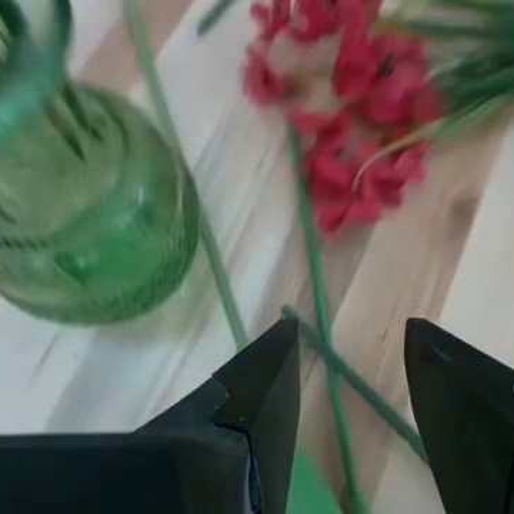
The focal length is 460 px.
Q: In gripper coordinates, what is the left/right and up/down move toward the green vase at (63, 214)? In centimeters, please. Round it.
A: Left by 7 centimetres, up by 3 centimetres.
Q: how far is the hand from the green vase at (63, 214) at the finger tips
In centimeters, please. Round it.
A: 8 centimetres.
